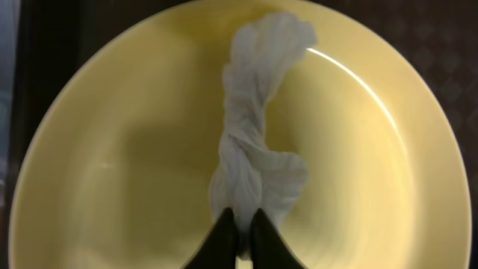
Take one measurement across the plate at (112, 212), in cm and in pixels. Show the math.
Actual size ≈ 17.2 cm
Edges: (35, 134), (452, 134)
Apparent size = 452 − 35 = 417 px
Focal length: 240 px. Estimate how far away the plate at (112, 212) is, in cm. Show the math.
Distance from the camera = focal length × actual size ÷ apparent size = 240 × 17.2 ÷ 417 = 9.9 cm
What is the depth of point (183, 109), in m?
0.113
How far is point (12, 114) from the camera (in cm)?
9.8
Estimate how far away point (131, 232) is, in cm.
10.7
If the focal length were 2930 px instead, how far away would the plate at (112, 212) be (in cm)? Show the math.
Distance from the camera = focal length × actual size ÷ apparent size = 2930 × 17.2 ÷ 417 = 120.9 cm
